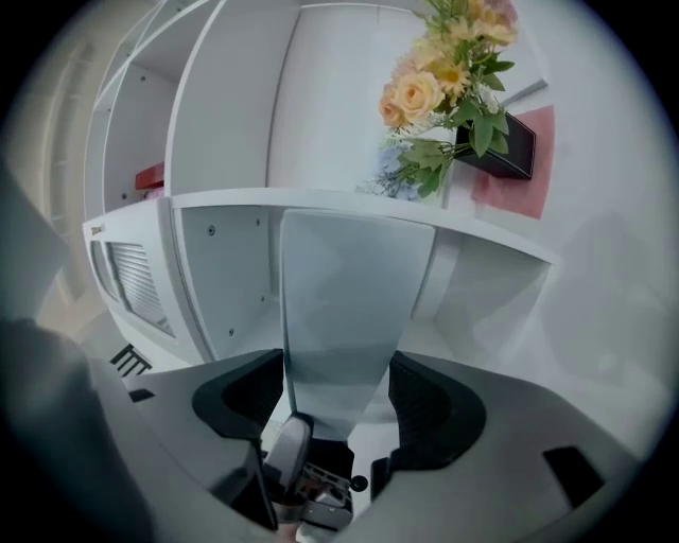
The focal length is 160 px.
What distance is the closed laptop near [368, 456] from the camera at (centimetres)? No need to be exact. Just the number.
Closed laptop not found.

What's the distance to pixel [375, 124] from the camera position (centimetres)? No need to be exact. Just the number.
27

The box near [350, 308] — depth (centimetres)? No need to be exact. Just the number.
7

